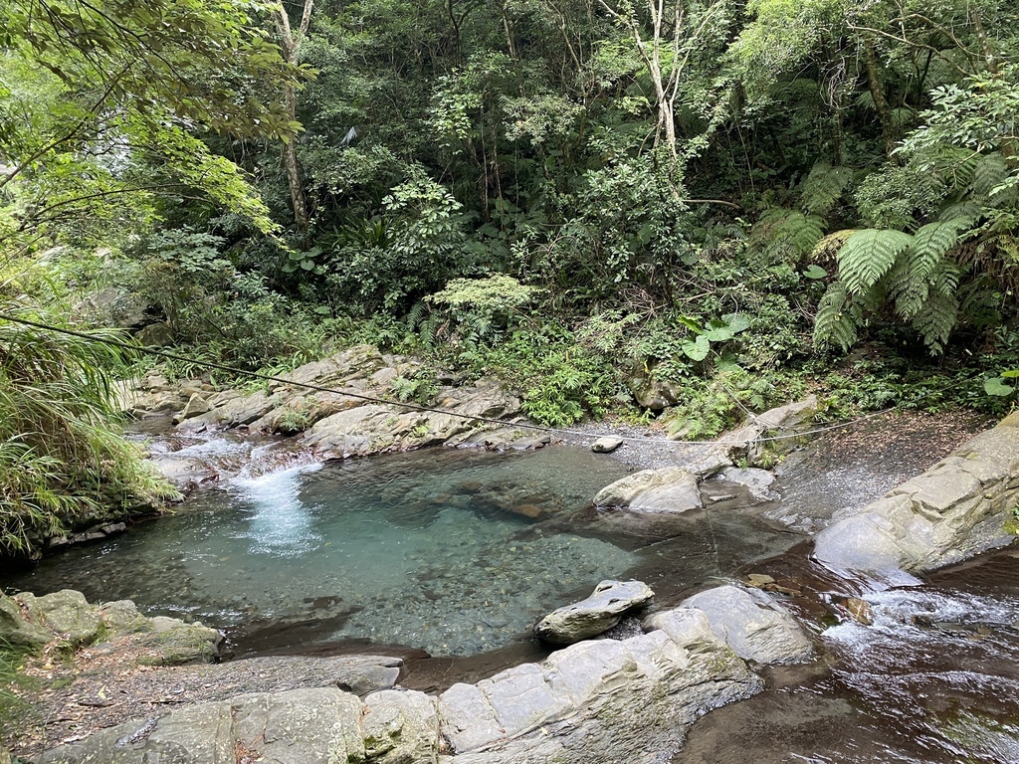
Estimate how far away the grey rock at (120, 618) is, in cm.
351.1
